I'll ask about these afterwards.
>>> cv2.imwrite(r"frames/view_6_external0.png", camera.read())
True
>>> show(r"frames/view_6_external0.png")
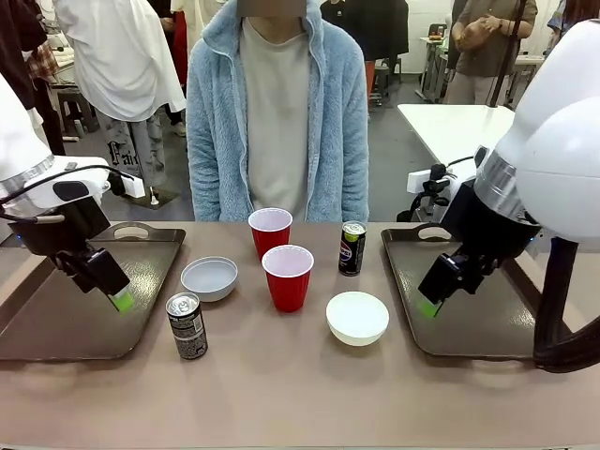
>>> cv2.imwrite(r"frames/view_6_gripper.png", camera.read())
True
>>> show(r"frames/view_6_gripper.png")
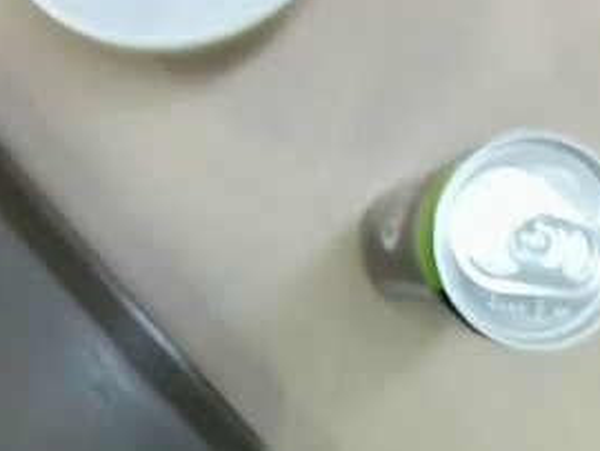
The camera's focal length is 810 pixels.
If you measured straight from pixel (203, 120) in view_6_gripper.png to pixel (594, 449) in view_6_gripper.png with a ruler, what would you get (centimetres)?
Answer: Looks like 21.1 centimeters.
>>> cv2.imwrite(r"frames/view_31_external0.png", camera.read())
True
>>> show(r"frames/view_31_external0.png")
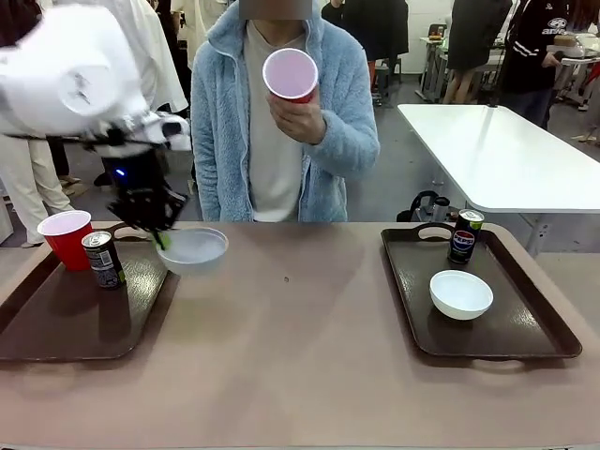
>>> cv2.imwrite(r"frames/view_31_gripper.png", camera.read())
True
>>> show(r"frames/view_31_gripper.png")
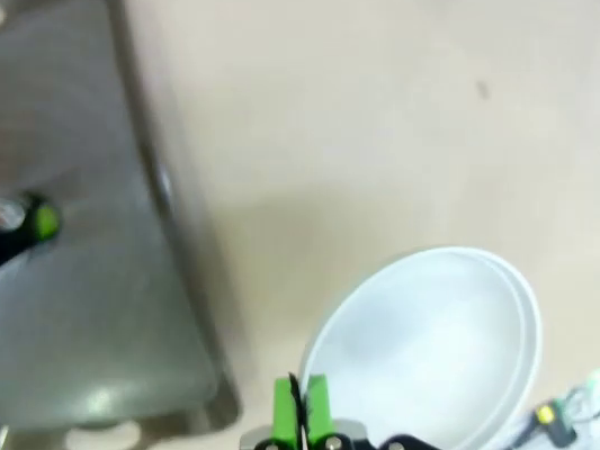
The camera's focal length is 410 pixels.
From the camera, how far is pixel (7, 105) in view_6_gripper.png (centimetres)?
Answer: The depth is 27.8 centimeters.
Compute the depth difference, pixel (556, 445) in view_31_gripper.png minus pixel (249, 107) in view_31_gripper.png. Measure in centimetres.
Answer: It's 31.8 centimeters deeper.
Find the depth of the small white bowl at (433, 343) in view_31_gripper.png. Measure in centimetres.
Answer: Its depth is about 15.6 centimeters.
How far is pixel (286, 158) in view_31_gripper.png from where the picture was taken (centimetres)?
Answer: Close to 30.1 centimeters.
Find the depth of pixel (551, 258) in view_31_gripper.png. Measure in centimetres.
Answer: The depth is 36.6 centimeters.
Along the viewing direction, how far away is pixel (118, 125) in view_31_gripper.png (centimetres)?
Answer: About 26.0 centimeters from the camera.
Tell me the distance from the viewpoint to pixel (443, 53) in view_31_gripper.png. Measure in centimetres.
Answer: Somewhere near 30.3 centimeters.
